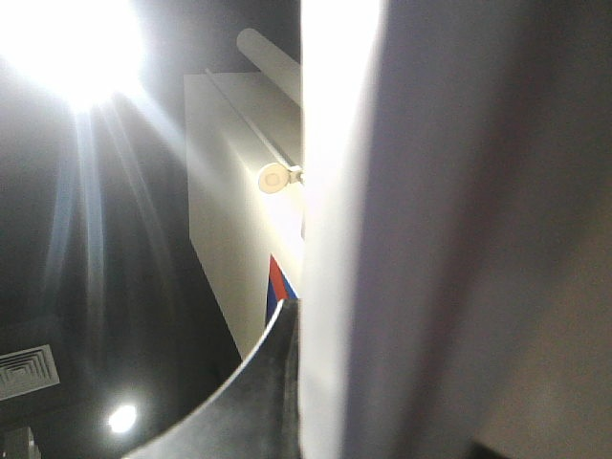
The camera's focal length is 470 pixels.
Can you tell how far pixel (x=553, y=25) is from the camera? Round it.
8 cm
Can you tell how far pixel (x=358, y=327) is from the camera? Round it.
13 cm
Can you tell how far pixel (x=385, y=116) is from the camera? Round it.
6 cm
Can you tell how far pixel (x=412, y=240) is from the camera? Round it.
7 cm
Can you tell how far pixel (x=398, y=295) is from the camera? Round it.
7 cm
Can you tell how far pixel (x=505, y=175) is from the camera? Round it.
7 cm
